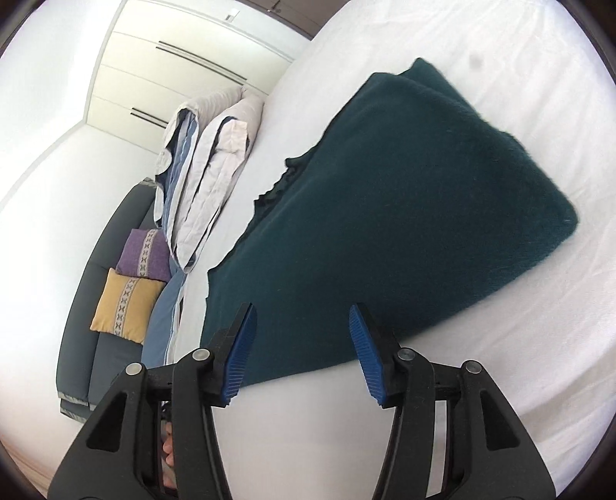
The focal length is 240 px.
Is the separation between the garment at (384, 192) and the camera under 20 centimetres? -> Yes
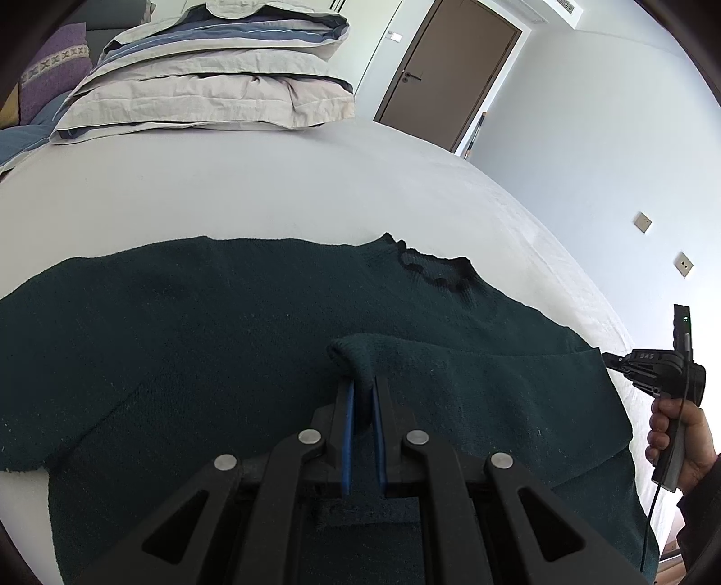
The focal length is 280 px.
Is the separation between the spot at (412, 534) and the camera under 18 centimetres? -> Yes
